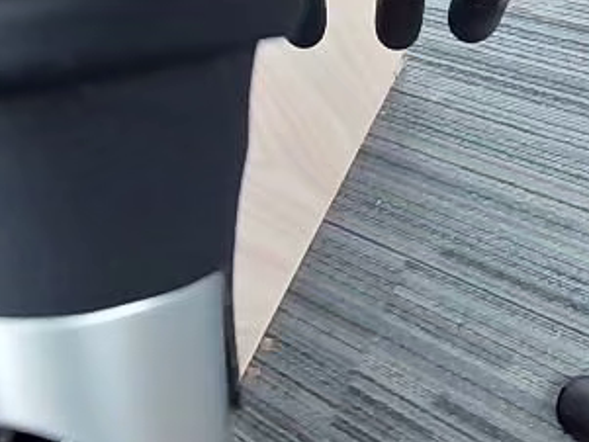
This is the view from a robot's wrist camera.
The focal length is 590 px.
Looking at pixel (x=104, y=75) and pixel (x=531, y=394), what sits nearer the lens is pixel (x=104, y=75).
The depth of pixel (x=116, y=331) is 5.5 centimeters.
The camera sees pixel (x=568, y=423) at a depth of 53.8 centimeters.
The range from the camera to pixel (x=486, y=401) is 57.7 centimeters.
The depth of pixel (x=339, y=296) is 66.3 centimeters.
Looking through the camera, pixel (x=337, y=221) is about 68.8 centimeters away.
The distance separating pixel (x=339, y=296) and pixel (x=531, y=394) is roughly 21.7 centimeters.
